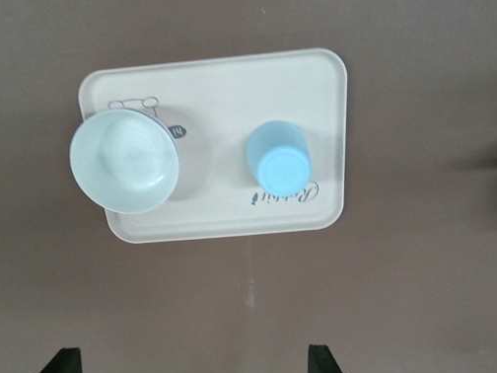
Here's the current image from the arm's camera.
| the light blue cup at column 278, row 157 offset left or right of the fingertips | 0.068 metres right |
| the tray at column 212, row 101 separation from fingertips | 0.339 metres |
| tool tip to the light blue cup at column 278, row 157 along axis | 0.230 metres |
| Image-frame vertical shift to point the jaws at the light blue cup at column 278, row 157 | Up |
